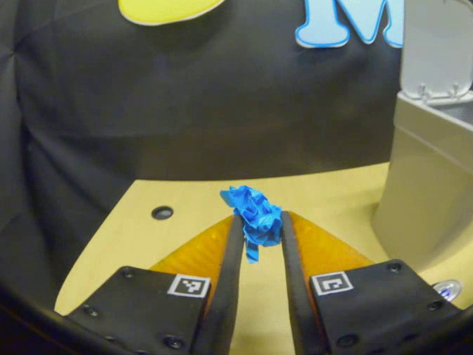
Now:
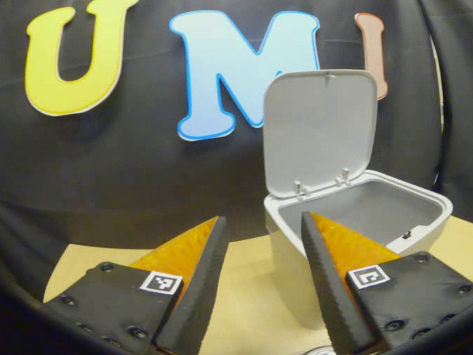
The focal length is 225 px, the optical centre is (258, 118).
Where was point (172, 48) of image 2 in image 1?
out of view
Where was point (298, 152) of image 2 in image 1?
[426, 55]
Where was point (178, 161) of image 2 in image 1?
[292, 69]
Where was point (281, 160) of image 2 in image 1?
[414, 59]
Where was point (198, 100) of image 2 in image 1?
[315, 11]
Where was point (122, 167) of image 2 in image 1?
[228, 79]
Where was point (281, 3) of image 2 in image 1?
out of view
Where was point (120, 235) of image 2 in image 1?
[206, 158]
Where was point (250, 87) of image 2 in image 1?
[362, 8]
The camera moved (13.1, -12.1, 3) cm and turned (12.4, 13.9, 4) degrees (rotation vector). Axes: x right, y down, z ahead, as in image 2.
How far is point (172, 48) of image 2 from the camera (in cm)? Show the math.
In image 1: out of view, so can't triangulate
Depth ≈ 47.4 cm
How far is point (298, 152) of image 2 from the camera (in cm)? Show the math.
In image 1: (426, 55)
Lens distortion: too large to triangulate
Depth ≈ 32.8 cm
